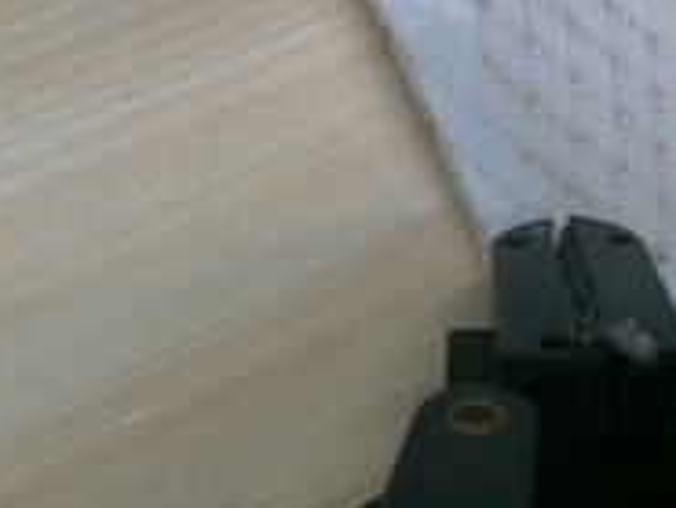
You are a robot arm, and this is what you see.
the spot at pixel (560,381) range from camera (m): 0.07
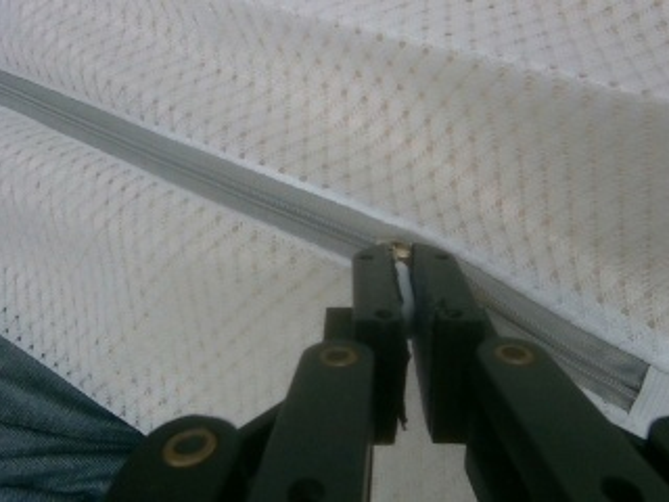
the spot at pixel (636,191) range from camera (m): 0.11
